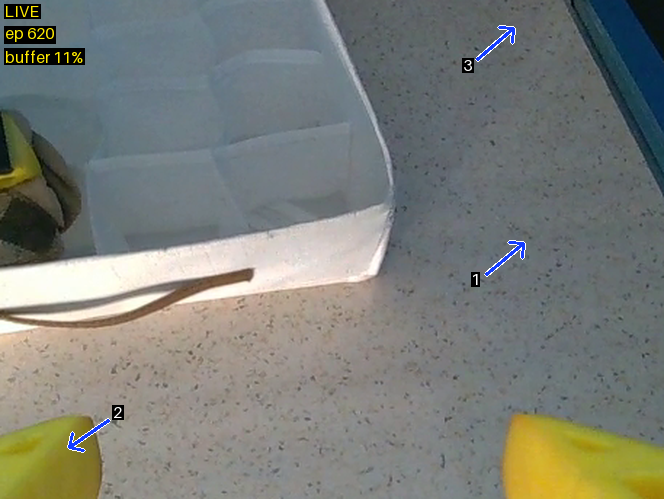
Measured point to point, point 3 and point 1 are 22 cm apart.
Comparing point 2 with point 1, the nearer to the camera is point 2.
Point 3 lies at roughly 51 cm from the camera.
